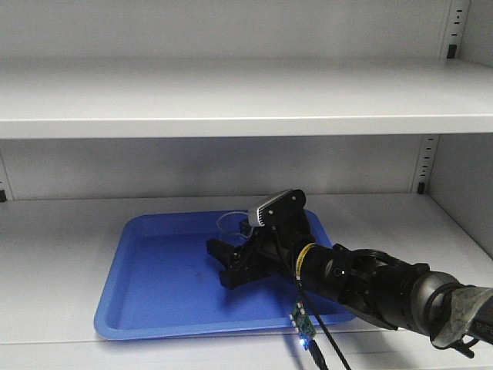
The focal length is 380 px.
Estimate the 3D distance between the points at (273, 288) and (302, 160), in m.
0.318
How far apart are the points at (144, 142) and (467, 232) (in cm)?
62.1
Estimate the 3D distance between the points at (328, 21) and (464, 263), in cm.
46.7
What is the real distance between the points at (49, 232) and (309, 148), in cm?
51.3
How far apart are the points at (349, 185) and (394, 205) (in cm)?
9.9
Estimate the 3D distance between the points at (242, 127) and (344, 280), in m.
0.201
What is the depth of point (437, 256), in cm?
61.8
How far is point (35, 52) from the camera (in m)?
0.663
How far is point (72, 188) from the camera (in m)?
0.786
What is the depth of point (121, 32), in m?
0.664
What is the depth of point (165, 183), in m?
0.787
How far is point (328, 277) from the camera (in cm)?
42.6
